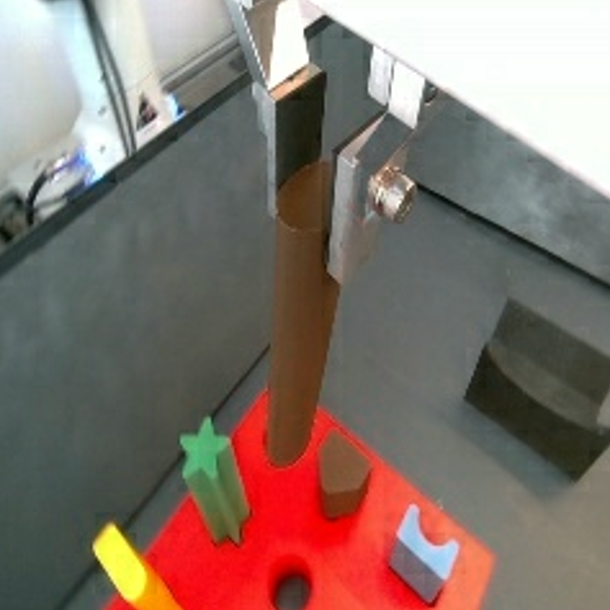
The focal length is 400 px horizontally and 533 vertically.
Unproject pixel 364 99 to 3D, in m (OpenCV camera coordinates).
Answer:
(0.088, -0.229, 0.601)

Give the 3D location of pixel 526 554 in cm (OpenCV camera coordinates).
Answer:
(20.5, 17.3, 37.3)

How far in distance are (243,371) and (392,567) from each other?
0.757 feet

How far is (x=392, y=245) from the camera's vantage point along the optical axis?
58.5cm

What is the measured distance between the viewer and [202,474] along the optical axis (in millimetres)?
270

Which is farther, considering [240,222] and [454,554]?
[240,222]

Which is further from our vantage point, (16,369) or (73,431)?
(73,431)

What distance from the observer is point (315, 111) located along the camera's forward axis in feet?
0.459

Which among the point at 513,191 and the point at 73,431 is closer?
the point at 73,431

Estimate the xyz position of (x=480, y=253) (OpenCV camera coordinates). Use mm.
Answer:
(245, -54, 571)

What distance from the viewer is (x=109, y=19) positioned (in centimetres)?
50.5

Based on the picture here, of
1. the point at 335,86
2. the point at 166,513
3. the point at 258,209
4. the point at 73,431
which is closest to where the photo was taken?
the point at 73,431

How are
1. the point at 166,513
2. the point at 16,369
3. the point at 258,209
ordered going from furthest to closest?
1. the point at 258,209
2. the point at 166,513
3. the point at 16,369

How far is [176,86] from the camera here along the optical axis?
100.4cm

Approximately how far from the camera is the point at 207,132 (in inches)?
18.38

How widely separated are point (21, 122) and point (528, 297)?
35.02 inches

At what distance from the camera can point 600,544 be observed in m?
0.377

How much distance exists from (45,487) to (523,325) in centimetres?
51.6

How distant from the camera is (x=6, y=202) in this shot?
0.704m

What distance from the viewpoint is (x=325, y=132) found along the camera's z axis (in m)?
0.558

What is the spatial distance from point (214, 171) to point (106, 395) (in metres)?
0.219

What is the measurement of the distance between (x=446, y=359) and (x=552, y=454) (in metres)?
0.128

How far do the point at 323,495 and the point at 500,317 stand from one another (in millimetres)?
295
